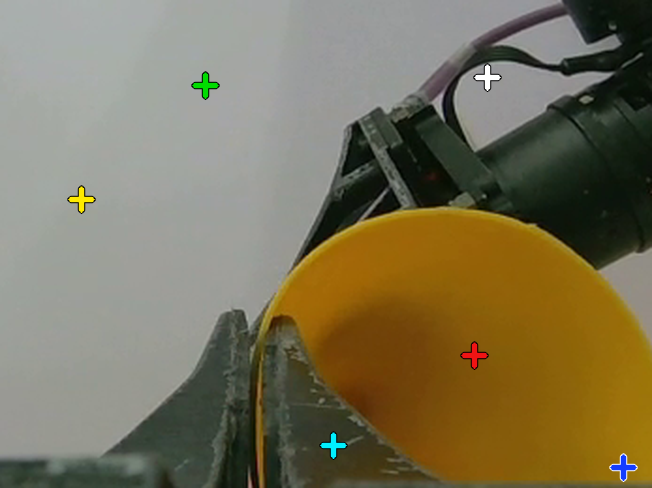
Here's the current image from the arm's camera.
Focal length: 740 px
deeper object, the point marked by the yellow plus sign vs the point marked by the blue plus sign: point marked by the yellow plus sign
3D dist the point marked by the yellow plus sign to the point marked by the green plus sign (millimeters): 160
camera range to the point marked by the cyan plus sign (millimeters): 84
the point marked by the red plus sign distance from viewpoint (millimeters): 185
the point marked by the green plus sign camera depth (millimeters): 681
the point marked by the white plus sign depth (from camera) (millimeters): 789
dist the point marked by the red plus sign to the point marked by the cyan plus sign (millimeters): 107
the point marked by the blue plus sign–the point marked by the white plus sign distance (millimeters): 681
